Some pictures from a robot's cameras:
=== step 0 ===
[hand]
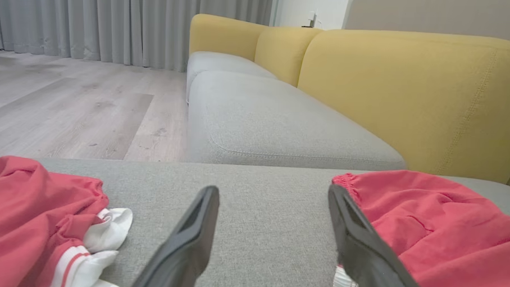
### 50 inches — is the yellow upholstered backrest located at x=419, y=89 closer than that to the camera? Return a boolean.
True

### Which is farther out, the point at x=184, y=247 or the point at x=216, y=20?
The point at x=216, y=20.

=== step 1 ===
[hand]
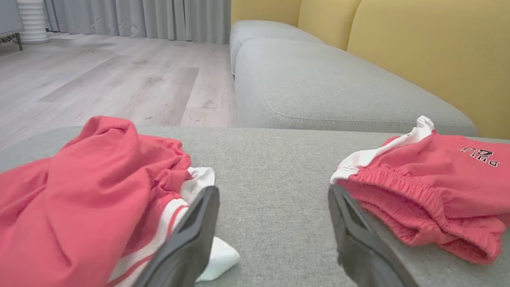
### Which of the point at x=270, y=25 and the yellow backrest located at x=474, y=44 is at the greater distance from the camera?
The point at x=270, y=25.

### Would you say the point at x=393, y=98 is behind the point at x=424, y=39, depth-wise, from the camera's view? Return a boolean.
False

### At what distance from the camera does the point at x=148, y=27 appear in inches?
133.8 inches.

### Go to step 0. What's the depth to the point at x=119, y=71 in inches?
116.5 inches.

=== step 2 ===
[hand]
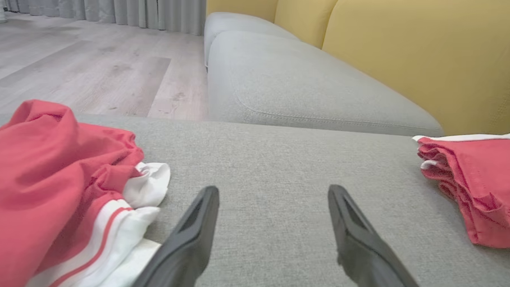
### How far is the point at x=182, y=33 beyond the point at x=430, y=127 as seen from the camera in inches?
105.7 inches.

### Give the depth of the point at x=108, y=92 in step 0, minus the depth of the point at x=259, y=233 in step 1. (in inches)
76.7 inches.

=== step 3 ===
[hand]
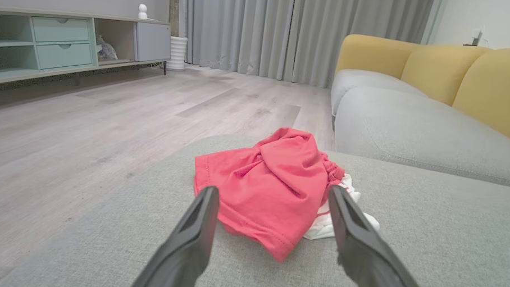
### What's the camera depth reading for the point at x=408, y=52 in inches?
99.9 inches.

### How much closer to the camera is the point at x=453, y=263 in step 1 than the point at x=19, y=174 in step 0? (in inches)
1.3 inches.

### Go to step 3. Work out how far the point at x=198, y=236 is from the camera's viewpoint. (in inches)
3.1 inches.

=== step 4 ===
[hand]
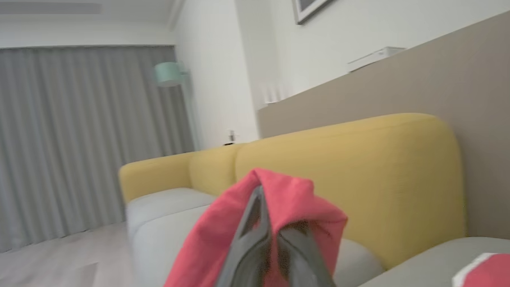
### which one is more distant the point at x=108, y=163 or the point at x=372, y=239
The point at x=108, y=163.

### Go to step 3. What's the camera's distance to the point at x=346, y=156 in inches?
18.2 inches.

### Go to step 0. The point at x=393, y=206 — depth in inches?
11.9 inches.

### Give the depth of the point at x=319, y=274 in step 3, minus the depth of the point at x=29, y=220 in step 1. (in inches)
1.8 inches.

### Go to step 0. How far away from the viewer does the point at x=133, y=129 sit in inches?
59.7 inches.

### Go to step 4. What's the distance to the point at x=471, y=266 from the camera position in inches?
15.1 inches.

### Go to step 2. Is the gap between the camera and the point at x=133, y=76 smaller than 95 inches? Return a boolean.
True

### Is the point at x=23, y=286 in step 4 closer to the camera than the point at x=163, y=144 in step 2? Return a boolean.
False

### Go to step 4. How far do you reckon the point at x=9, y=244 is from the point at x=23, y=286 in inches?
59.4 inches.

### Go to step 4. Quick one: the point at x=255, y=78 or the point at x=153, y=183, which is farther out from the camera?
The point at x=153, y=183.

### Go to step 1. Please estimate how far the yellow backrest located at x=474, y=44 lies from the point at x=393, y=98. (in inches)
12.6 inches.

